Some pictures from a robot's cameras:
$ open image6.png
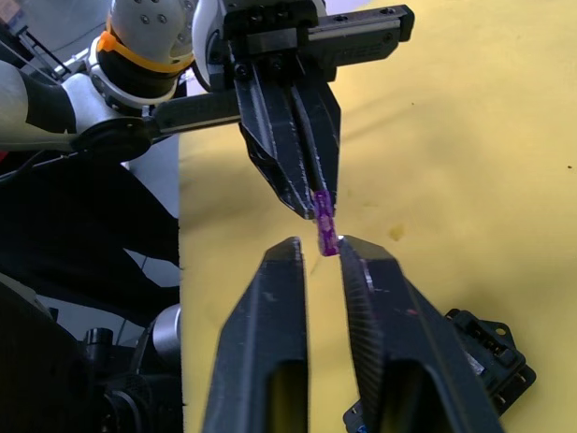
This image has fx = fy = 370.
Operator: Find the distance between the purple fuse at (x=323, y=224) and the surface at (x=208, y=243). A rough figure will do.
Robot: 235 millimeters
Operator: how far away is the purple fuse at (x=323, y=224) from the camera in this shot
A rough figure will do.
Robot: 111 millimeters
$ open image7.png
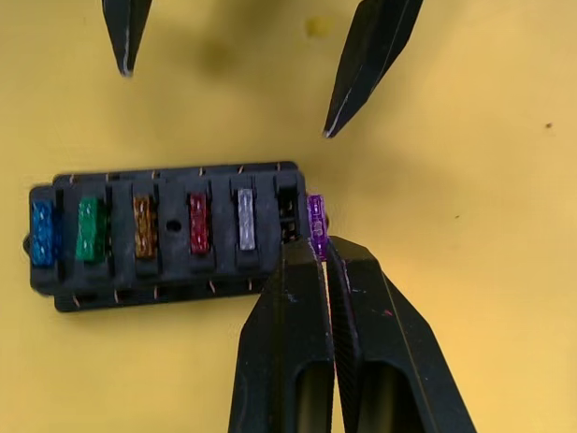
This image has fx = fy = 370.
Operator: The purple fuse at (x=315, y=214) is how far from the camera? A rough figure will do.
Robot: 131 millimeters
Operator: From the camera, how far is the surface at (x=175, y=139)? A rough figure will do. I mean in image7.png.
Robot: 149 millimeters
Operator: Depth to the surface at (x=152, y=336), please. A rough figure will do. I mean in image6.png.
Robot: 365 millimeters
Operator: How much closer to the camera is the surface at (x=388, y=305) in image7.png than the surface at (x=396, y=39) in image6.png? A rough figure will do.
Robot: 95 millimeters
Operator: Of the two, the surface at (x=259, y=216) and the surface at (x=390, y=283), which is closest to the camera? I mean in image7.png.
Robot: the surface at (x=390, y=283)
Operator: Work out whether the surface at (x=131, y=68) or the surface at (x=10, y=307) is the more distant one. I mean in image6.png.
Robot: the surface at (x=131, y=68)
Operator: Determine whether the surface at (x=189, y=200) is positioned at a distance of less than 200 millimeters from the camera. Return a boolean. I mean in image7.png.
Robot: true
